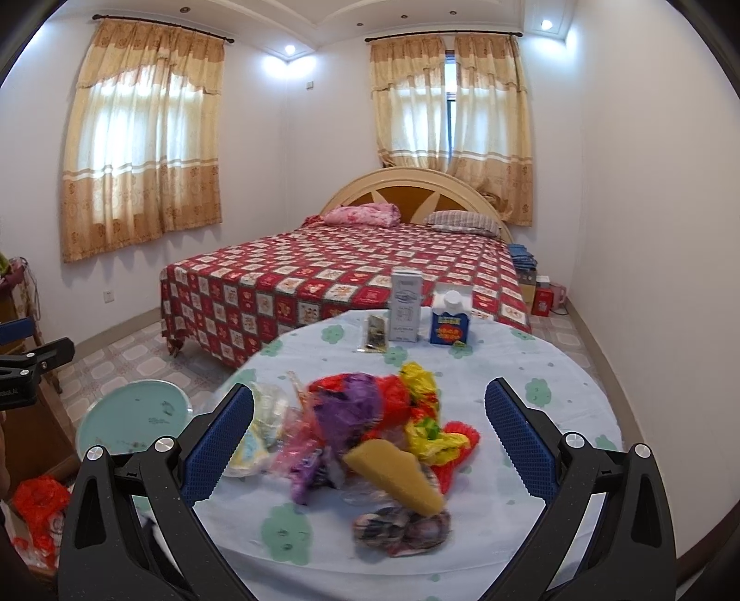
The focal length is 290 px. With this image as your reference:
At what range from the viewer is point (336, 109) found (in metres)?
2.568

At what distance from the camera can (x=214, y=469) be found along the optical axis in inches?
2.80

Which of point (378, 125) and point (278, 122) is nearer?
point (378, 125)

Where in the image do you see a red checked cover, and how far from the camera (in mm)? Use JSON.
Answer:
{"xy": [347, 277], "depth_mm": 902}

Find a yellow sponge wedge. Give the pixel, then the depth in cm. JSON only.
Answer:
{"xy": [393, 476], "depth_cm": 17.6}

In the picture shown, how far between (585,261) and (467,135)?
1.529 metres

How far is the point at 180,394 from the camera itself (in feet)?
1.202

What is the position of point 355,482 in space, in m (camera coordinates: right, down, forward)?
(-0.010, 0.167, 0.230)

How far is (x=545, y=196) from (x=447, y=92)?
4.397ft

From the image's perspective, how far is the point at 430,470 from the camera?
0.742ft

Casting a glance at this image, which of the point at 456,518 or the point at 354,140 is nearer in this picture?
the point at 456,518

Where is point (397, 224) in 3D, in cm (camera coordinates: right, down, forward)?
(28.2, -72.2, 252.7)

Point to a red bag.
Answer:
(40,504)

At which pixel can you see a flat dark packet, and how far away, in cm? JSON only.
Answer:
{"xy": [376, 334], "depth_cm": 53.6}

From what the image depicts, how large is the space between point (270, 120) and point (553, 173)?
9.761ft

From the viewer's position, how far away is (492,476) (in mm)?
243

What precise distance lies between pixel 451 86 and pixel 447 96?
0.390ft

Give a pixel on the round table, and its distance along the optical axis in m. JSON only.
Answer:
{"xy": [555, 393], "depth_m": 0.351}

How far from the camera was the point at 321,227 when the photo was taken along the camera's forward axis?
7.817 ft

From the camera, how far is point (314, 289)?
85.3 cm

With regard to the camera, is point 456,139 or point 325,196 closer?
point 456,139

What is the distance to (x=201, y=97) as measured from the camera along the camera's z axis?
173.1 cm
